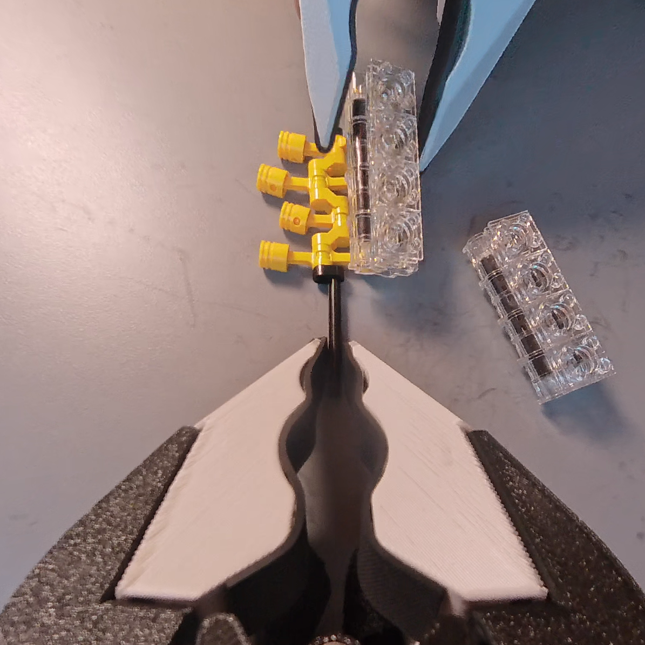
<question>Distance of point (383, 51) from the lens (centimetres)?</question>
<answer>About 21.2 cm</answer>
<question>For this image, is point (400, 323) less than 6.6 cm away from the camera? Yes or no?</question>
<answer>No</answer>
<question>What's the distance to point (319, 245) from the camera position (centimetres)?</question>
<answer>About 16.2 cm</answer>
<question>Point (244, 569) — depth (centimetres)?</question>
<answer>About 6.2 cm</answer>
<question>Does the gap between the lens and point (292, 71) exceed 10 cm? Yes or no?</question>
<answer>Yes</answer>
